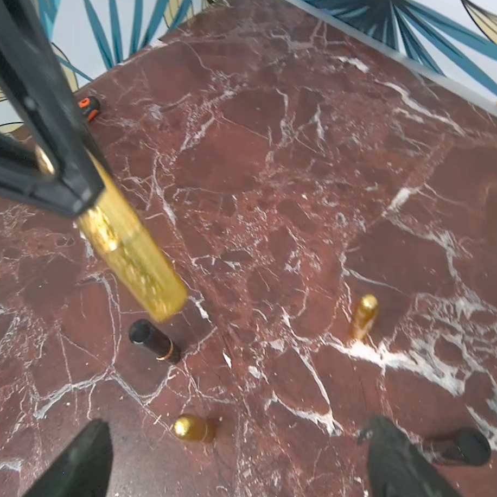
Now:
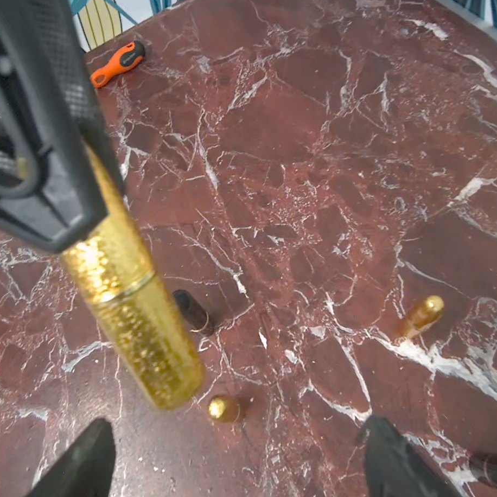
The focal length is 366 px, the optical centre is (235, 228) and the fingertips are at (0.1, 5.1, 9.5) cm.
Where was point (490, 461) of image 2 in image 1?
[435, 440]
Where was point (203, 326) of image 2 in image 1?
[168, 354]
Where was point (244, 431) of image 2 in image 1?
[215, 450]
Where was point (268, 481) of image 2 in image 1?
[242, 496]
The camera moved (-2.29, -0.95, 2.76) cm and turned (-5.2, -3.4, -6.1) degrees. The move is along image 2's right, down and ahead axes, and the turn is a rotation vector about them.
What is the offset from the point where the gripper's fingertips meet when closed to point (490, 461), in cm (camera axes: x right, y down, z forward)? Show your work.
In image 1: (435, 440)
Lens distortion: small
Without the rotation = (435, 440) rotated by (5.2, 3.4, 6.1) degrees = (431, 424)
Shift in x = 431 − 490 = -59 px
Pixels from centre = 431 − 235 = 196 px
Depth = (focal length × move right − pixels from centre × move ahead) ÷ shift = (366 × (-2.29) − 196 × 2.76) ÷ (-59) = (-838.14 − 540.96) ÷ (-59) = -1379.1 ÷ (-59) = 23.4 cm
Right of the camera ≈ 16.3 cm
Down from the camera ≈ 13.9 cm
From the fingertips = (right, down, depth) − fingertips = (16.3, 13.9, 23.4) − (0.1, 5.1, 9.5) = (16.2, 8.8, 13.9) cm
Between the fingers? no
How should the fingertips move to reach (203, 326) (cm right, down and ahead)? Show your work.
In image 1: (168, 354)
Lens distortion: small
Without the rotation = (168, 354) rotated by (5.2, 3.4, 6.1) degrees = (181, 311)
Shift in x = 181 − 203 = -22 px
Pixels from centre = 181 − 235 = -54 px
Depth = (focal length × move right − pixels from centre × move ahead) ÷ shift = (366 × (-2.29) − (-54) × 2.76) ÷ (-22) = (-838.14 − (-149.04)) ÷ (-22) = -689.1 ÷ (-22) = 31.3 cm
Right of the camera ≈ -2.7 cm
Down from the camera ≈ 7.8 cm
From the fingertips = (right, down, depth) − fingertips = (-2.7, 7.8, 31.3) − (0.1, 5.1, 9.5) = (-2.8, 2.7, 21.8) cm
Between the fingers? no
